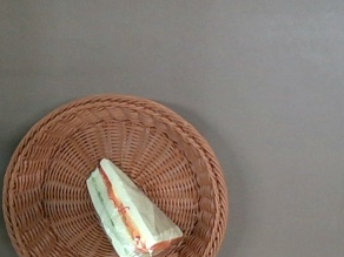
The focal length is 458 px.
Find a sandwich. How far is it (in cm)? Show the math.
Pixel: (131, 214)
Edge pixels: (106, 233), (144, 195)
Apparent size = √((144 − 106)² + (233 − 195)²) = 54 px
Physical size ≈ 6.8 cm
Distance from the camera = focal length × physical size ÷ apparent size = 458 × 6.8 ÷ 54 = 57.7 cm
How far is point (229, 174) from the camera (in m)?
0.641
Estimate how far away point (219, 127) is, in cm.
63.1
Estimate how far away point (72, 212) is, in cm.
63.3
